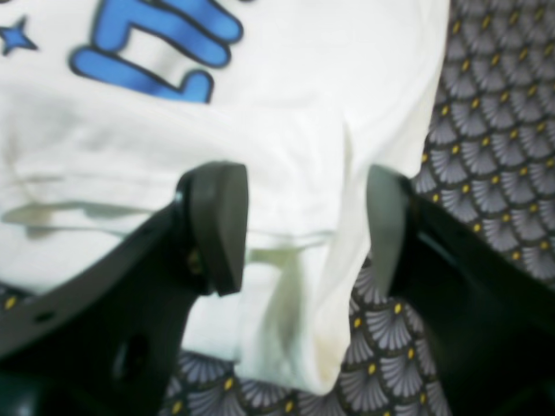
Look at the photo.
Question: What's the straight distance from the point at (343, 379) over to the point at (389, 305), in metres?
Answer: Around 0.051 metres

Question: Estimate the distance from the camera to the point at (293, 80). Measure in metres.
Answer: Around 0.192 metres

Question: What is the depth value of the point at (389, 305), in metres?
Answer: Around 0.190 metres

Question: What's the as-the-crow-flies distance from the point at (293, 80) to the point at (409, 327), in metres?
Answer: Around 0.168 metres

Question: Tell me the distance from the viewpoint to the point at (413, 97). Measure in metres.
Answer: Around 0.199 metres

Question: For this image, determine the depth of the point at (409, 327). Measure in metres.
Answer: Around 0.190 metres

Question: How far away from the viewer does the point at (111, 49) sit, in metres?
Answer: Around 0.174 metres

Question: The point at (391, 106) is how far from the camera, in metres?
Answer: Around 0.196 metres

